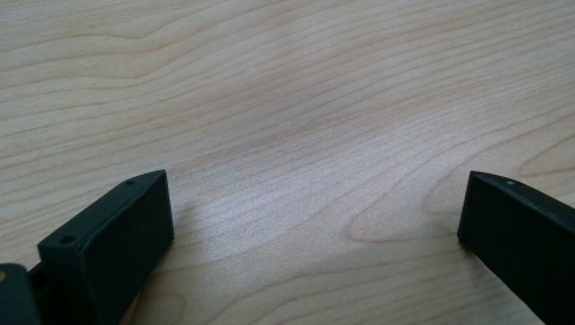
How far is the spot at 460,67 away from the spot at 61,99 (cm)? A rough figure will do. 17 centimetres
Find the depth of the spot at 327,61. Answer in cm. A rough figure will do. 13 centimetres
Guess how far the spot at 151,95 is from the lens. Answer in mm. 123 millimetres
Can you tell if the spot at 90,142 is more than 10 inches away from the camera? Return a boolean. false
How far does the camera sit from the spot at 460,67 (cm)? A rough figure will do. 13 centimetres
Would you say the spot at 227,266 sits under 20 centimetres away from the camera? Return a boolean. true
